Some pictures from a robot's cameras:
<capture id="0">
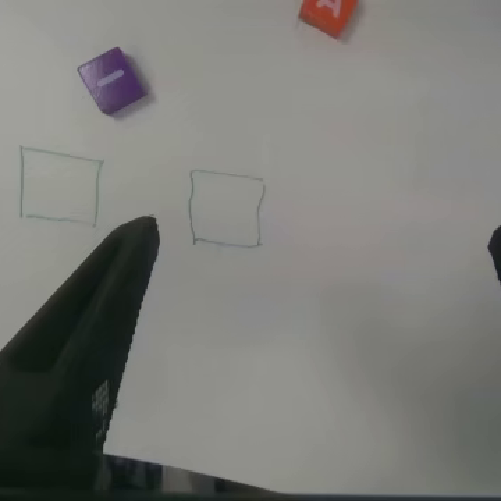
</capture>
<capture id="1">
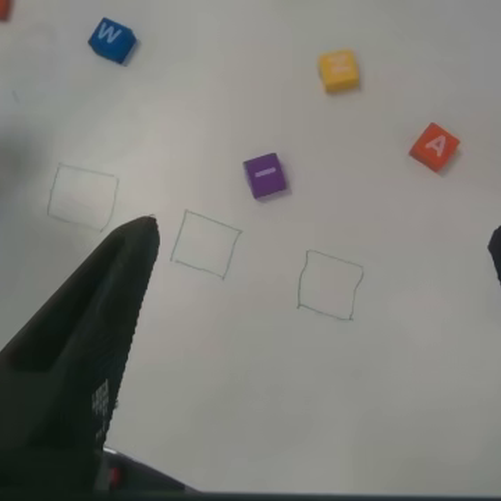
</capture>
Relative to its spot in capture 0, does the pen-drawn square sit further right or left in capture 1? right
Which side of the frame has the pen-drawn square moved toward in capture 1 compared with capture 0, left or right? right
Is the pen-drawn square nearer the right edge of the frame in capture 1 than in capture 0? yes
